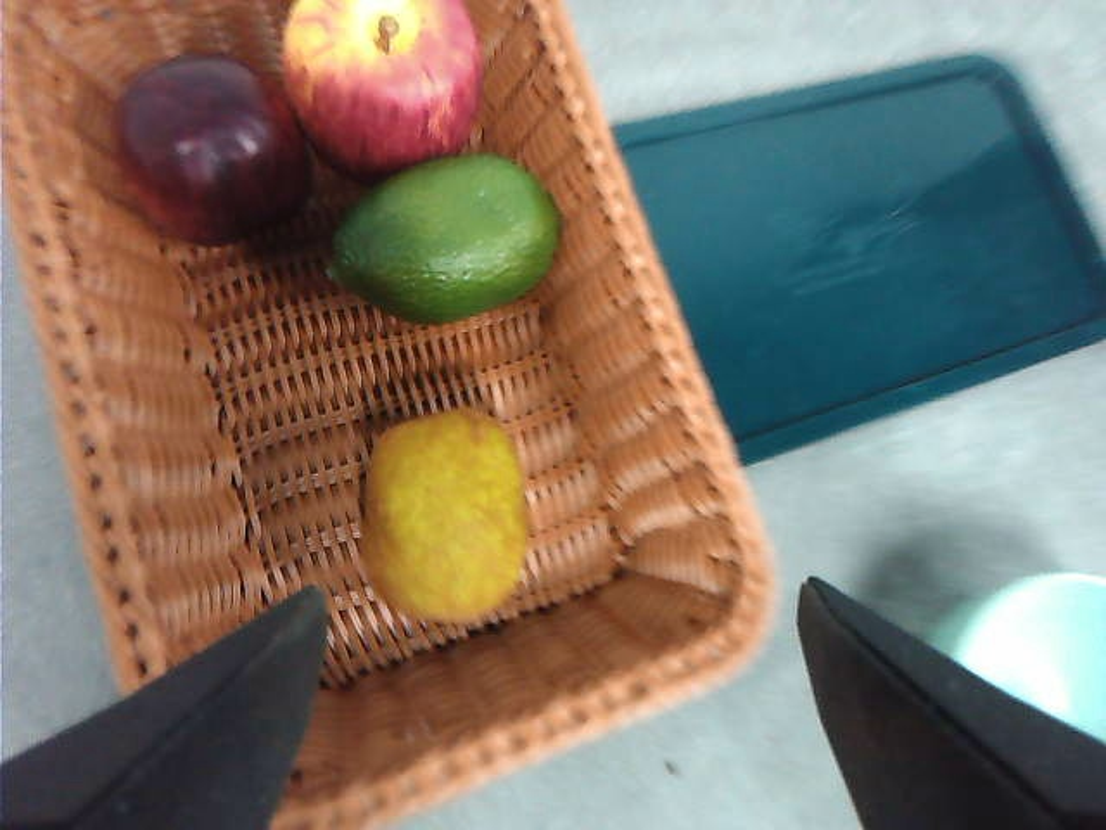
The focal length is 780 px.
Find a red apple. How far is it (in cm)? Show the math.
Position in the image: (382, 71)
Opposite edges: (286, 86), (481, 86)
Span in the image = 481 - 286 = 195 px
Physical span ≈ 6.6 cm
Depth = focal length × physical span / span in the image = 780 × 6.6 / 195 = 26.4 cm
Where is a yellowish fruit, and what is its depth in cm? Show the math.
Position in the image: (446, 517)
Opposite edges: (445, 412), (445, 623)
Span in the image = 623 - 412 = 211 px
Physical span ≈ 6.8 cm
Depth = focal length × physical span / span in the image = 780 × 6.8 / 211 = 25.1 cm
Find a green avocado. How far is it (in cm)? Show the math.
Position in the image: (450, 237)
Opposite edges: (334, 277), (553, 204)
Span in the image = √((553 - 334)² + (277 - 204)²) = 231 px
Physical span ≈ 8.2 cm
Depth = focal length × physical span / span in the image = 780 × 8.2 / 231 = 27.7 cm
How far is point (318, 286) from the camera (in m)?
0.304
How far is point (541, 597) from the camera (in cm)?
29.5
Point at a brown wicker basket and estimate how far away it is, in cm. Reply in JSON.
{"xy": [666, 433], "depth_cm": 27.7}
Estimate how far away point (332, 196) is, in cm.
31.3
